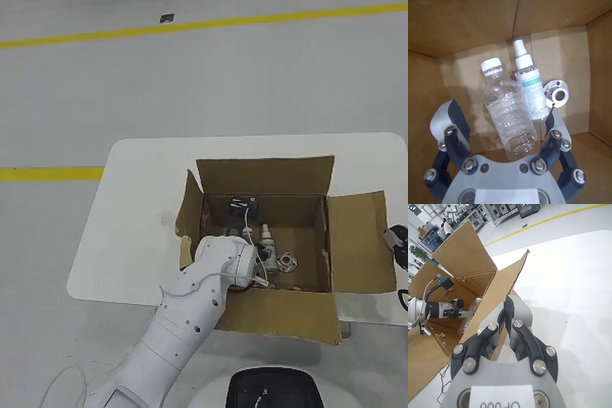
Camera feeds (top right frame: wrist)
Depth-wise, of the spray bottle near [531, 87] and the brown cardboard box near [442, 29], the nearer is the brown cardboard box.
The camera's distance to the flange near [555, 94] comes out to 17.0 cm.
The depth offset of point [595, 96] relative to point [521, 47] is 2.6 cm.
